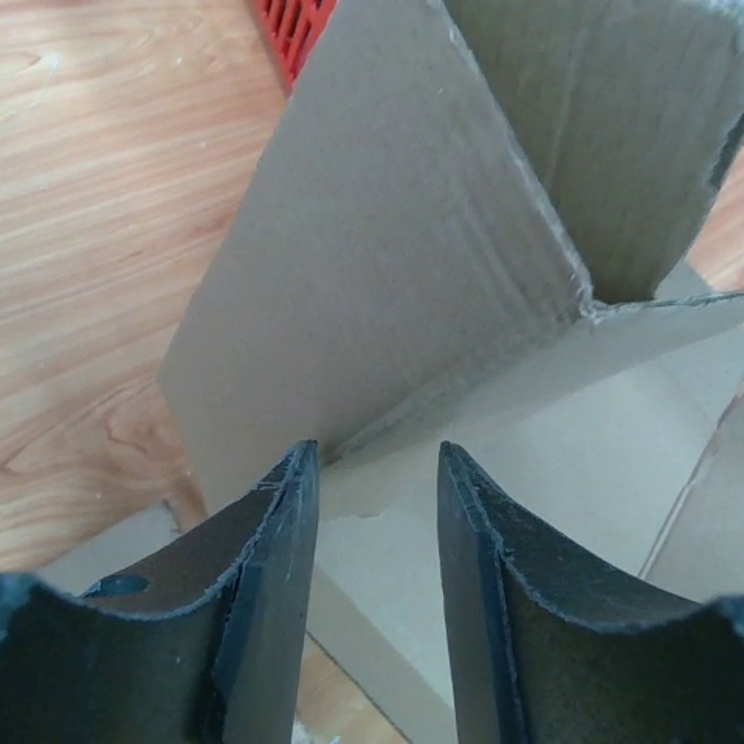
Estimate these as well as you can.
**Whether the box @ [454, 295] is to the gripper's right.**
yep

**How far ahead along the tool axis is the box @ [454, 295] from the TCP?**
0.7 centimeters

